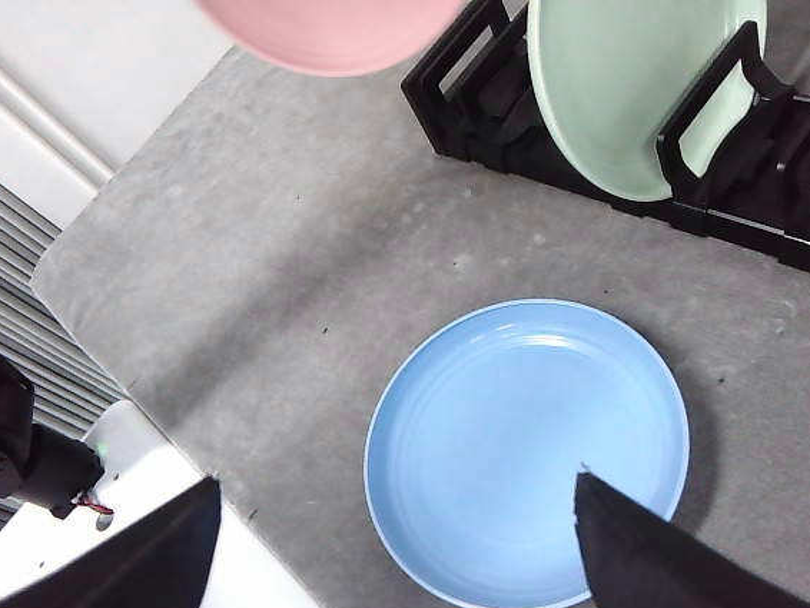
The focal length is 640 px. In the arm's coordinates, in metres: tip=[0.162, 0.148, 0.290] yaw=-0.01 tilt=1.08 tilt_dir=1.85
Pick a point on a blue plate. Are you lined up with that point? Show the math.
Blue plate: pixel (527, 451)
Spot straight below the gripper: below the image
Gap right in the image ≈ -0.041 m
Gap up in the image ≈ 0.136 m
Image right, in the arm's axes = (cos(yaw), sin(yaw)) = (cos(-0.01), sin(-0.01)) = (1.000, -0.010)
Image up, in the arm's axes = (-sin(yaw), cos(yaw)) = (0.010, 1.000)
Move = gap right × image right + gap up × image up = -0.041 × (1.000, -0.010) + 0.136 × (0.010, 1.000) = (-0.040, 0.136) m
Target = tip + move = (0.162, 0.148) + (-0.040, 0.136) = (0.122, 0.284) m
Distance to move = √((-0.040)² + 0.136²) = 0.142 m
Lined up (within 0.02 m)? 0.142 ≥ 0.02, so no
